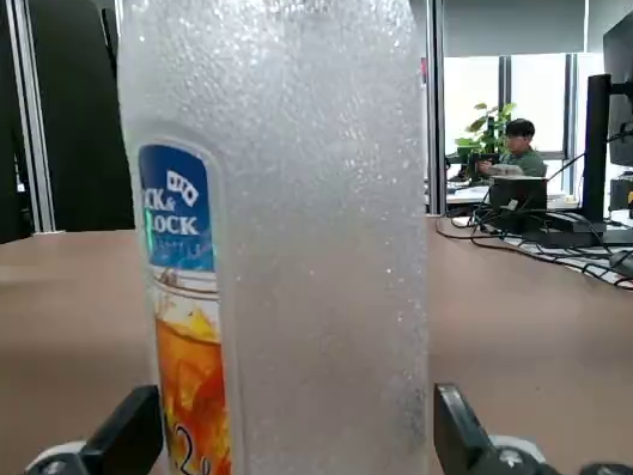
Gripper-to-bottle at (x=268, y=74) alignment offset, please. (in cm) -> left 0.5 cm, up 9.5 cm
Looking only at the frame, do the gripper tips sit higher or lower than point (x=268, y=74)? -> lower
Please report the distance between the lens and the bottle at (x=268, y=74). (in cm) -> 10.6 cm
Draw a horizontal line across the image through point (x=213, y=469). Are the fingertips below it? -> no
